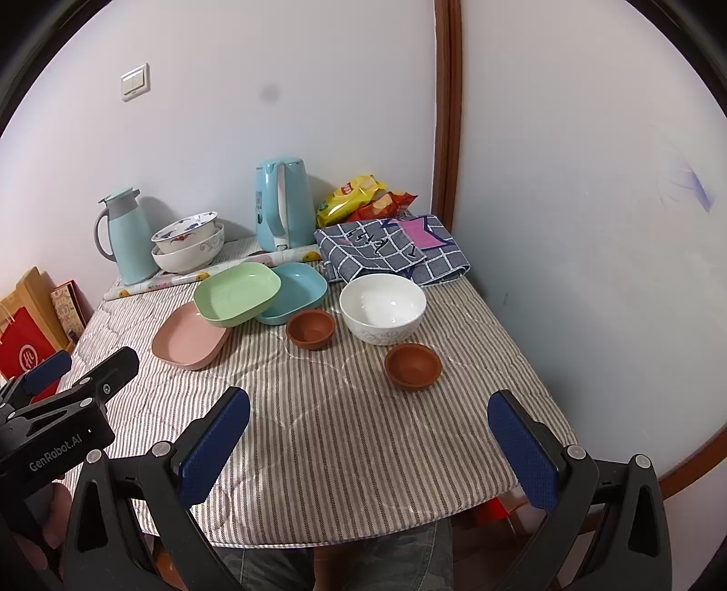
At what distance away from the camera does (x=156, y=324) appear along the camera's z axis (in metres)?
0.433

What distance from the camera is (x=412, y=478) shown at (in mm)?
258

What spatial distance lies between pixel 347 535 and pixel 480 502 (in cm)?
14.3

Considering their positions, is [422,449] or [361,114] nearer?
[422,449]

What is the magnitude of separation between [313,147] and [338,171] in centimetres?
9.4

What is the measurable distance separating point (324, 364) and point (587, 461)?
1.140ft

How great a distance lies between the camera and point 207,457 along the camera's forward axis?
0.232ft

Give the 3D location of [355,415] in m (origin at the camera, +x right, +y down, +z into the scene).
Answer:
(-0.017, 0.126, 0.317)

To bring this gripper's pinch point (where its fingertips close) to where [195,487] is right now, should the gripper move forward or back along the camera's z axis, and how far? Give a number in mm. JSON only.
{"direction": "back", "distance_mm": 69}

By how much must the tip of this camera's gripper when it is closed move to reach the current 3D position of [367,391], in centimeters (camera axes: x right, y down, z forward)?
(-0.3, 6.7, 21.5)

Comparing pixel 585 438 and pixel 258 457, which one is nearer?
pixel 258 457

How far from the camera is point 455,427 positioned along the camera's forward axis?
0.303 meters

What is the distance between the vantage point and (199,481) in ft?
0.208

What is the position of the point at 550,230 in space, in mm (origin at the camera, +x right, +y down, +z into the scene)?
(324, -142, 411)

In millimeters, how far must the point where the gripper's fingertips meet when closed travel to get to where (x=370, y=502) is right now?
194

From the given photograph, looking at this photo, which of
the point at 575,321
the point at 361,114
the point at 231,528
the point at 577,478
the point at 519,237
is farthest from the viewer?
the point at 361,114

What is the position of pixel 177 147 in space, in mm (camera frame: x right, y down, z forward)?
(-485, -411, 492)

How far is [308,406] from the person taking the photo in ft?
1.063

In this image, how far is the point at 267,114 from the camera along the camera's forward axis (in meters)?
0.522

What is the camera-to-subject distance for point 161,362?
365 millimetres

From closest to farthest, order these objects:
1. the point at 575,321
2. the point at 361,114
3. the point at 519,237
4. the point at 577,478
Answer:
the point at 577,478
the point at 575,321
the point at 519,237
the point at 361,114

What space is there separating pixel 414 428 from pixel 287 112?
70.4 cm

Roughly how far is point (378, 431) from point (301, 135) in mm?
659

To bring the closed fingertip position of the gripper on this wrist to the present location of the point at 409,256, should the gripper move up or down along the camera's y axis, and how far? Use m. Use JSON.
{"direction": "up", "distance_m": 0.139}

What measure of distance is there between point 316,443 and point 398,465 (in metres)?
0.095

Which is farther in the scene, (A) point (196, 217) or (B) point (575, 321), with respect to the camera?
(A) point (196, 217)

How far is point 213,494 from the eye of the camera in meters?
0.226
